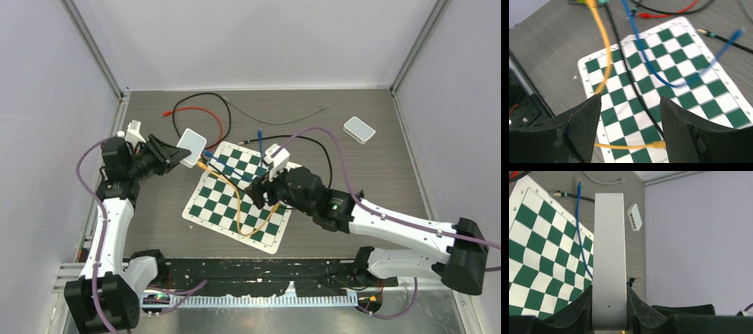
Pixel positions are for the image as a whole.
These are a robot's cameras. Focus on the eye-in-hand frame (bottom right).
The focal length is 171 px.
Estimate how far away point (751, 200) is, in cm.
72.2
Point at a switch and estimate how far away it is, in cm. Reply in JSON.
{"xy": [635, 217], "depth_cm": 75.0}
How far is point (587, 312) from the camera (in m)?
0.091
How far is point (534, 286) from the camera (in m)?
0.335
